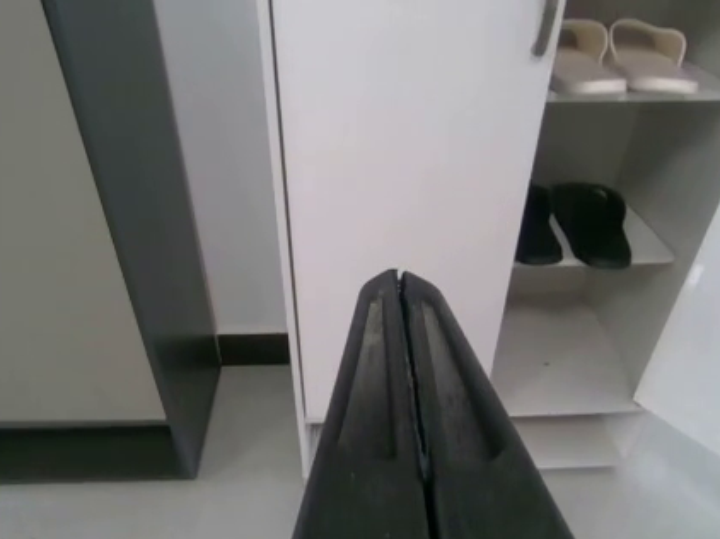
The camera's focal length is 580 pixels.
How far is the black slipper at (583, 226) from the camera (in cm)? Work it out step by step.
Physical size: about 7.7 cm
Edge pixels: (562, 229), (623, 222)
Size in pixels = sqrt((623 - 562)^2 + (229 - 222)^2) = 61 px
Depth = focal length * physical size / size in pixels = 580 * 7.7 / 61 = 73.2 cm
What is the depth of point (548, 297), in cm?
97.3
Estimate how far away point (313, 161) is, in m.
0.553
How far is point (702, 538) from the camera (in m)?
0.809
